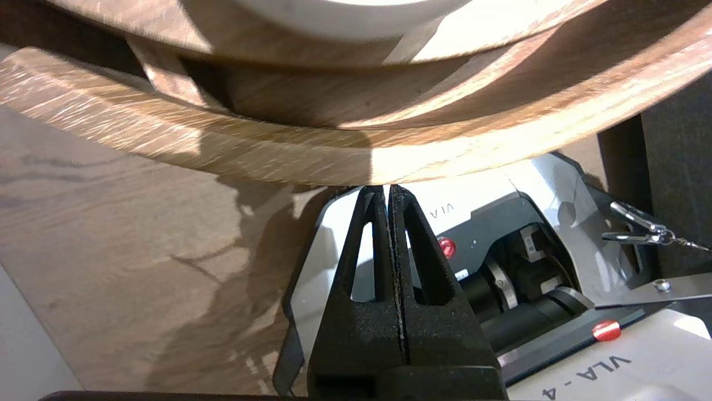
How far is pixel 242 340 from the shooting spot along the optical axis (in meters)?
0.80

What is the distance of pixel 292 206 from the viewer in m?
0.77

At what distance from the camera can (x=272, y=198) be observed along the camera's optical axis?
75.7cm

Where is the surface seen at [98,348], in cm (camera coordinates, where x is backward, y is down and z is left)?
(-76.3, 30.4, 53.9)

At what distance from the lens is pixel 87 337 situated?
75.7 cm

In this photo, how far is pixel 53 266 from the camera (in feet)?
2.36

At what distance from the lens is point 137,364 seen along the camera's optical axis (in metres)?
0.78

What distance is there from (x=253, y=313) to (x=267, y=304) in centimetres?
3.7

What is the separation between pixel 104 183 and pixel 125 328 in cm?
30.7

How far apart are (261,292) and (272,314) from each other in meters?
0.06

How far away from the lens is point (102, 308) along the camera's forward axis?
0.75 meters

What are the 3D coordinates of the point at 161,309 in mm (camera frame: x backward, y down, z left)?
(-765, 221, 408)

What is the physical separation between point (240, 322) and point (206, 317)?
7.1cm

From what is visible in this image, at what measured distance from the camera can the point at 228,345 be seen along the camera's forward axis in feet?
2.62

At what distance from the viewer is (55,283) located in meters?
0.73

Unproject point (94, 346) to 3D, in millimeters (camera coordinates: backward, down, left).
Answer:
(-761, 299, 545)

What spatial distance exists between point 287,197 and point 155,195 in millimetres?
257

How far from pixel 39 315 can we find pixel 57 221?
203 mm
